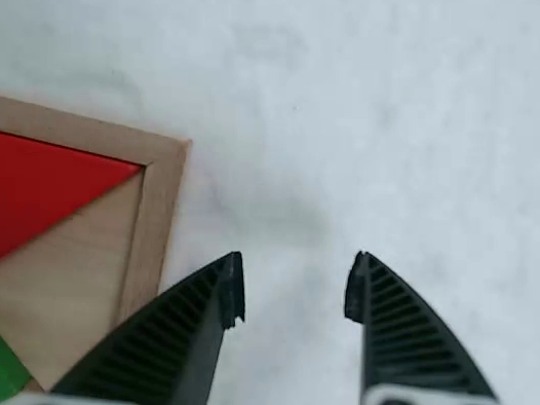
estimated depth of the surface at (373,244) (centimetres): 14.0
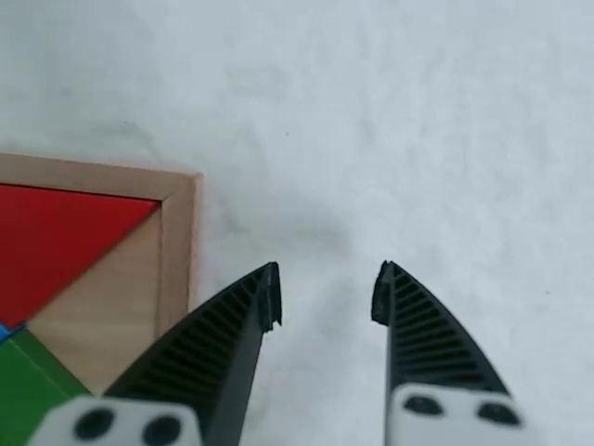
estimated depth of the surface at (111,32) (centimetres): 13.1
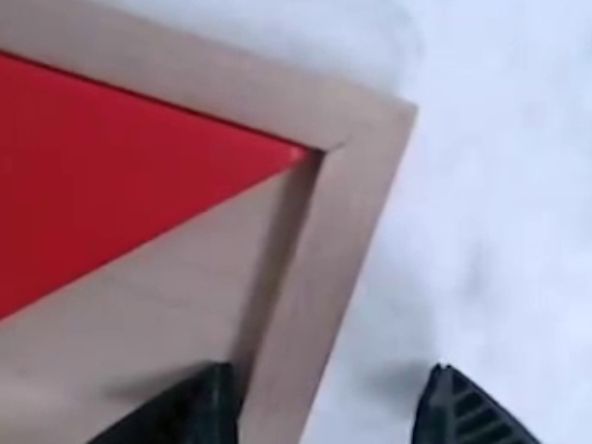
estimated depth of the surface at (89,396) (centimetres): 12.4
